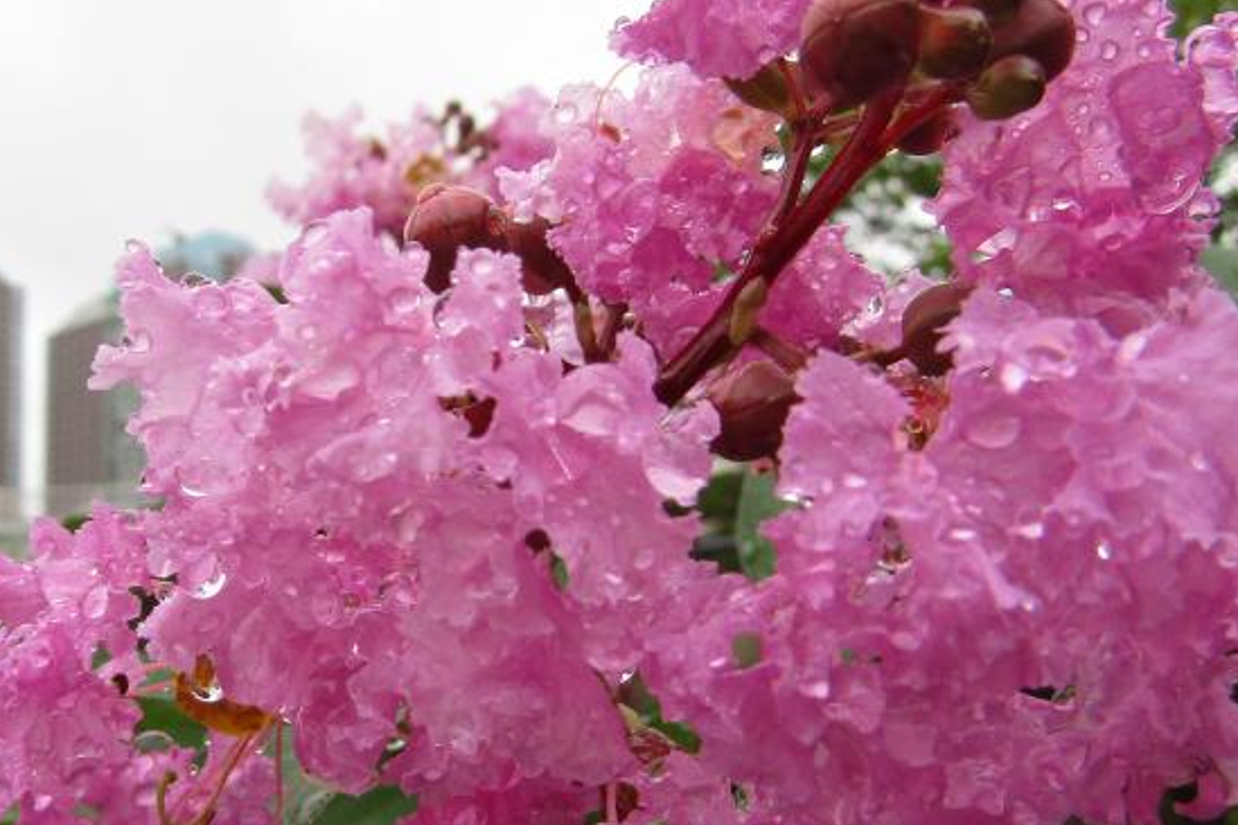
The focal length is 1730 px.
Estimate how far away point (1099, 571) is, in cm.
14.9
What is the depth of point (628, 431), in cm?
15.4
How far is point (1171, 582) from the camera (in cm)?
15.1
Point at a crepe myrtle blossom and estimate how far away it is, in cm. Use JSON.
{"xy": [582, 440], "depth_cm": 15.6}
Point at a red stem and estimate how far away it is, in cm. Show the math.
Pixel: (797, 222)
Edges: (659, 397), (932, 86)
Span in the image = √((932 − 659)² + (397 − 86)²) = 414 px
Real span ≈ 4.5 cm
Depth = focal length × real span / span in the image = 1730 × 4.5 / 414 = 18.8 cm
